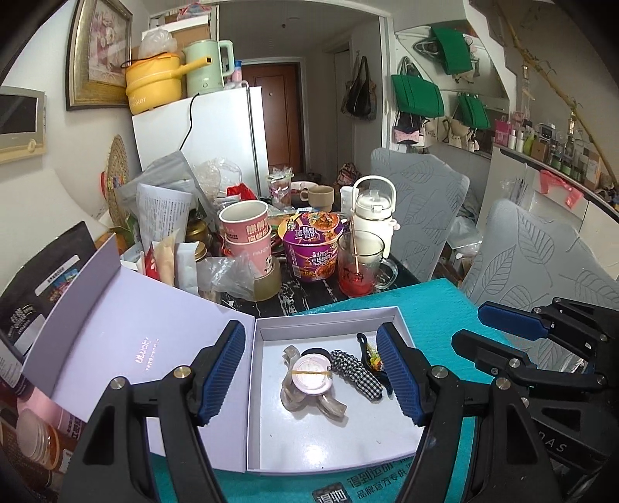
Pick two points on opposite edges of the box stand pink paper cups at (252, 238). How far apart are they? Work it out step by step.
Physical size ≈ 8.2 cm
Opposite edges: (224, 242), (270, 237)
Size in the image = √((270 − 224)² + (242 − 237)²) = 46 px
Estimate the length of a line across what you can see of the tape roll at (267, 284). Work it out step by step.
Physical size ≈ 9.1 cm
Opposite edges: (259, 301), (278, 260)
Size in the image = √((278 − 259)² + (301 − 260)²) = 45 px
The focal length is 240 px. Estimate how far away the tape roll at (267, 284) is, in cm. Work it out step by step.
Depth = focal length × physical size ÷ size in the image = 240 × 9.1 ÷ 45 = 48.5 cm
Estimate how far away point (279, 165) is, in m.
3.610
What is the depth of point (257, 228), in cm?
38.0
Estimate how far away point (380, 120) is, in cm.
156.3
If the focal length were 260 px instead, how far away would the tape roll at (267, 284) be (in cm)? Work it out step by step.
Depth = focal length × physical size ÷ size in the image = 260 × 9.1 ÷ 45 = 52.6 cm
